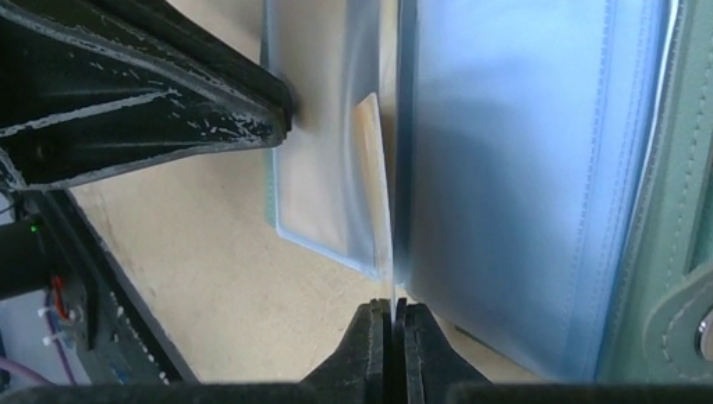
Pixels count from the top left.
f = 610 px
1. How far from the spot at (287, 188) is the spot at (249, 222) (meters)? Round it. Digits only.
0.07
2. How much extra distance from the camera does the spot at (249, 222) have compared with the spot at (475, 240) (meters)? Round it. Digits only.
0.12
3. If I drew a straight line from the spot at (362, 134) to the spot at (705, 364), how long would it be (meters)? Round it. Digits only.
0.10
4. depth from camera for the spot at (252, 312)
Answer in meters. Round it. Digits only.
0.29
5. What distance separates the spot at (705, 364) from the camera (meters)? Round it. Digits only.
0.10
